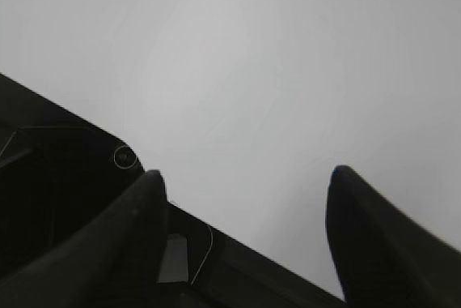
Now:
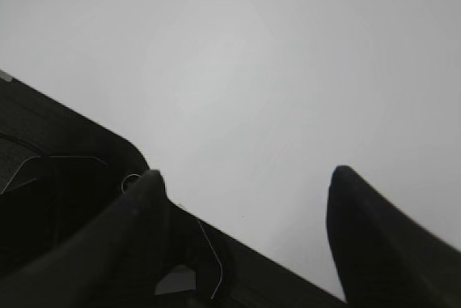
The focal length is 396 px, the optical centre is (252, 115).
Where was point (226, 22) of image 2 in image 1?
[215, 21]
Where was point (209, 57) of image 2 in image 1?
[199, 56]
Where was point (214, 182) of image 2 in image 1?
[204, 181]
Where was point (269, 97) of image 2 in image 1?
[257, 98]
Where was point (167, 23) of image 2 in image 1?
[156, 21]
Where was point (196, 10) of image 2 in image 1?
[185, 7]
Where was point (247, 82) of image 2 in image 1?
[235, 82]
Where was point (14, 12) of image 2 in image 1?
[0, 7]
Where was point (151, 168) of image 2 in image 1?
[143, 167]
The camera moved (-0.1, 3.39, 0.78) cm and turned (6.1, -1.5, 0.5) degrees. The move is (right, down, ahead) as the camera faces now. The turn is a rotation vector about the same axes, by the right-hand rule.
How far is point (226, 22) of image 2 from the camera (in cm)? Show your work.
Match in image 1: (215, 21)
Lens distortion: small
Corrected for the turn = (215, 21) rotated by (-6.1, 1.5, -0.5) degrees = (225, 65)
Parallax in y = 65 - 22 = 43 px
Pixels from centre = 65 - 115 = -50 px
Depth = (focal length * move down - pixels from centre * move ahead) / parallax = (396 * 3.39 - (-50) * 0.78) / 43 = (1342.44 - (-39)) / 43 = 1381.44 / 43 = 32.1 cm
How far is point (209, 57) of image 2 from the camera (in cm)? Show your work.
Match in image 1: (199, 56)
Lens distortion: small
Corrected for the turn = (199, 56) rotated by (-6.1, 1.5, -0.5) degrees = (210, 99)
Parallax in y = 99 - 57 = 42 px
Pixels from centre = 99 - 115 = -16 px
Depth = (focal length * move down - pixels from centre * move ahead) / parallax = (396 * 3.39 - (-16) * 0.78) / 42 = (1342.44 - (-12.48)) / 42 = 1354.92 / 42 = 32.3 cm
